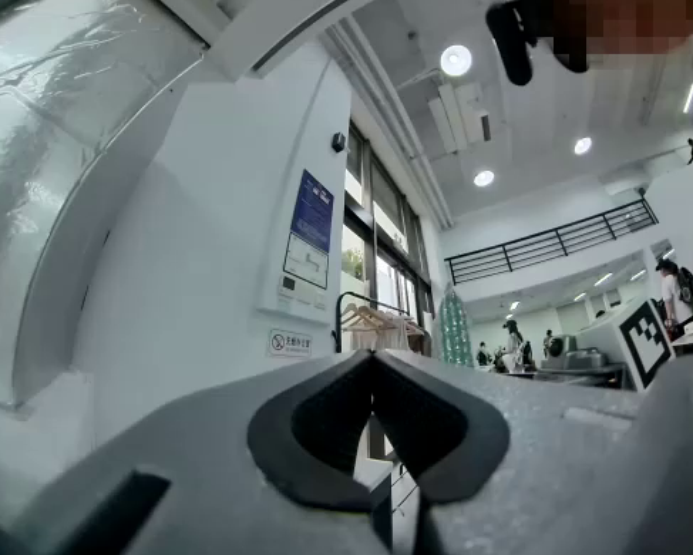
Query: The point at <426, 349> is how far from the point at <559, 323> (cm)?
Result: About 642.1 centimeters
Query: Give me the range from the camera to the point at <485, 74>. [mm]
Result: About 2465 millimeters
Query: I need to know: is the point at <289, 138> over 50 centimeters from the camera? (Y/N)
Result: Y
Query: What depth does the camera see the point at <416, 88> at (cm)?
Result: About 298.5 centimeters
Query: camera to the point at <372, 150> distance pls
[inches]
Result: About 137.9 inches
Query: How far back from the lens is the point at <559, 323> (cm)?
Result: About 459.9 centimeters
